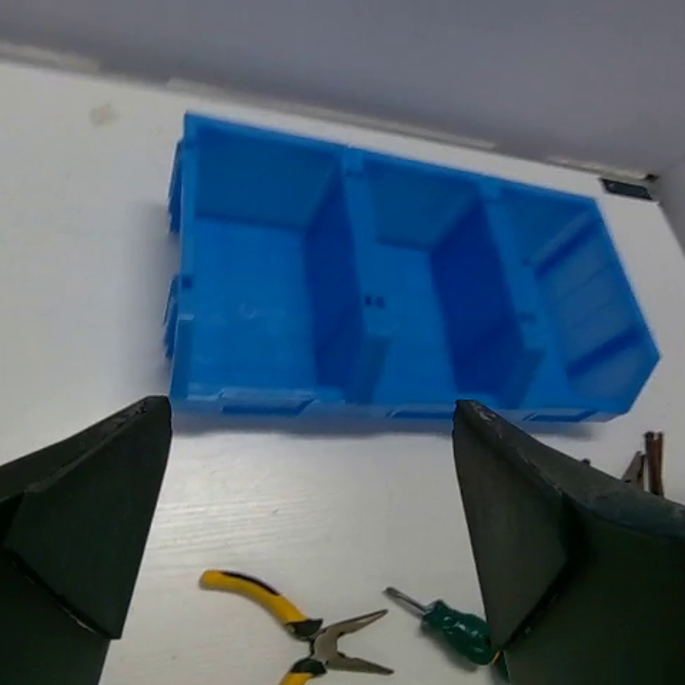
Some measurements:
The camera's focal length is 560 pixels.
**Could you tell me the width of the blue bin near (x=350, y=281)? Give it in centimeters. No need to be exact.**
25 centimeters

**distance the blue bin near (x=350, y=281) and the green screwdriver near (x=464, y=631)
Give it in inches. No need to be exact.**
12 inches

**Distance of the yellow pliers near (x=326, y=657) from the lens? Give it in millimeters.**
416 millimeters

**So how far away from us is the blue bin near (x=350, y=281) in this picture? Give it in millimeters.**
470 millimeters

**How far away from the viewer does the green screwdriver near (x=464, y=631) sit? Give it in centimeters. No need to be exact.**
44 centimeters

